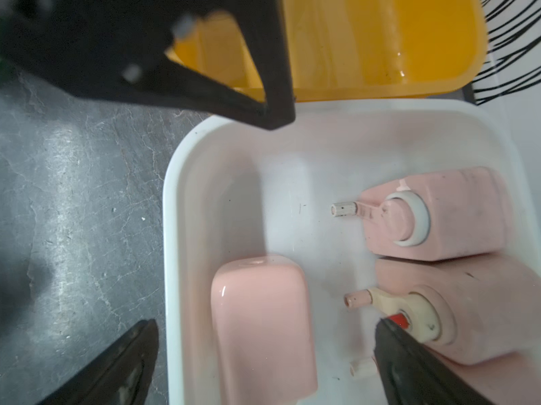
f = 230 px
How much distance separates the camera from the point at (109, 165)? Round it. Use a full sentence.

The range from the camera to the point at (109, 165) is 19 cm.

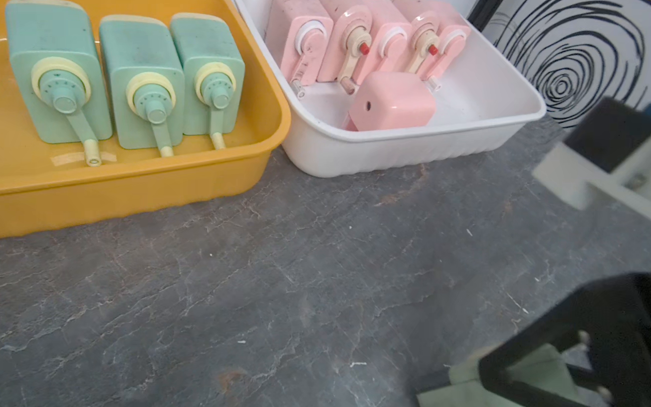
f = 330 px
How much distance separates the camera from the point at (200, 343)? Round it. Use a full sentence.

The range from the camera to the point at (200, 343) is 22 cm.

